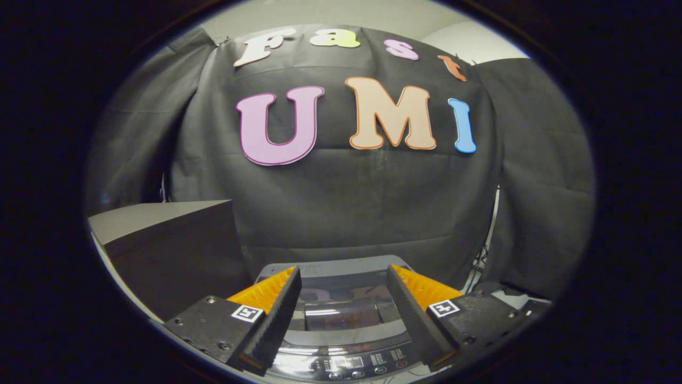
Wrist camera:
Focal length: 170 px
how far away is the spot at x=267, y=91 from the camera in this shot
Report lengths in millimeters. Reply in plain English. -> About 177 mm from the camera.
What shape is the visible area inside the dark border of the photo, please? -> Roughly oval.
In this photo, does the black cloth wall located at x=351, y=208 lie less than 100 mm from the point the shot was taken from? -> nope
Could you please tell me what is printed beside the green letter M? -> The M is tan, not green; U and I are beside it.
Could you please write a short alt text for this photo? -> A fisheye view from a gripper shows colourful letters on a dark cloth backdrop above a machine with a control panel.
